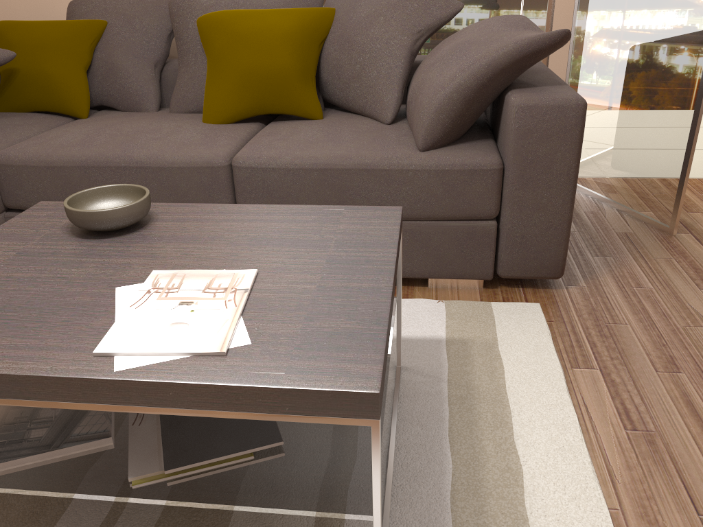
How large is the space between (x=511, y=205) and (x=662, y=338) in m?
0.69

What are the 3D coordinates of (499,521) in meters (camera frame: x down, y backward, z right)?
(0.60, -1.41, 0.34)

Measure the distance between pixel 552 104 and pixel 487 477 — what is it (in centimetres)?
127

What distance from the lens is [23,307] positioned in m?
1.27

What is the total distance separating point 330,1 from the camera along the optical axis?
114 inches

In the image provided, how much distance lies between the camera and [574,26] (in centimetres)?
329

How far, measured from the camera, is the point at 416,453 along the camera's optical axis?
5.35 ft

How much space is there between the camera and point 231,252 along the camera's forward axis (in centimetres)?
149

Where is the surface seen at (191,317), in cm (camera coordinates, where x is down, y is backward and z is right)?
(11, -119, -31)

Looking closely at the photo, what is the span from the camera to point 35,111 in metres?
3.10

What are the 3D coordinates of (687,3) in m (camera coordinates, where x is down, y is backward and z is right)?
(-1.11, -2.60, 1.43)

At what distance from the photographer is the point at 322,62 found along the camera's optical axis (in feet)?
9.27

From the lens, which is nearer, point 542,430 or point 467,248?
point 542,430

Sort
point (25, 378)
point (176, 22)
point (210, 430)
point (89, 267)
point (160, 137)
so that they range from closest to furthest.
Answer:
point (25, 378)
point (210, 430)
point (89, 267)
point (160, 137)
point (176, 22)

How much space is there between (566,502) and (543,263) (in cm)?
108

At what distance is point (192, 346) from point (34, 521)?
2.45ft

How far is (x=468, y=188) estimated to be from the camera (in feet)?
7.35

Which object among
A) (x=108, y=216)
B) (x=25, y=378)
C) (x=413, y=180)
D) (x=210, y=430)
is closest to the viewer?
(x=25, y=378)

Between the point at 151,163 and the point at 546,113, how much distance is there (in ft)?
4.82

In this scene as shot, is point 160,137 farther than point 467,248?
Yes

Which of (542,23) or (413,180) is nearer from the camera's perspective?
(413,180)

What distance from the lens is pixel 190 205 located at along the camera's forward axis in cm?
180

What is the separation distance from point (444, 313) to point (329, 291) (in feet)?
3.51
